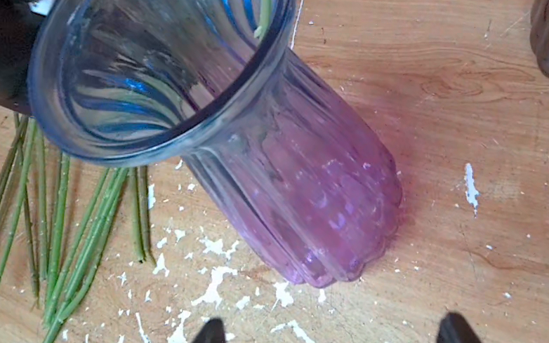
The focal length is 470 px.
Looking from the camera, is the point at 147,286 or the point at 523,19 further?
the point at 147,286

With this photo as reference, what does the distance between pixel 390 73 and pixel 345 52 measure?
0.046m

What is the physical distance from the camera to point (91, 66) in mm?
187

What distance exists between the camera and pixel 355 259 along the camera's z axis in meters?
0.289

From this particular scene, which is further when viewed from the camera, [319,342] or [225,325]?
[225,325]

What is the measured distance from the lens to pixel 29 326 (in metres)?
0.421

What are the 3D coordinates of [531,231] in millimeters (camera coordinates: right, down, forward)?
(164, 35, 294)

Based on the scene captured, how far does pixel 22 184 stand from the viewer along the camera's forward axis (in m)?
0.459

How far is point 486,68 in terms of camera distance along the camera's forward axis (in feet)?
1.112

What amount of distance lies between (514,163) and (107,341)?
1.031 ft

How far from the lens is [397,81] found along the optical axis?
365 mm

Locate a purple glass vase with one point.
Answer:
(231, 71)

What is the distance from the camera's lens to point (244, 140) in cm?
17.7

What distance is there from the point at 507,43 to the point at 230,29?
24.7cm

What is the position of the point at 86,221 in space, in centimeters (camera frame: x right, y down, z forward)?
(-15.4, 3.3, 43.7)

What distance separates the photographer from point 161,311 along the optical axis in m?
0.381

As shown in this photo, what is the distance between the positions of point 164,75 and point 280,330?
19.6cm

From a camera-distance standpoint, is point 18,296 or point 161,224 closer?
point 161,224
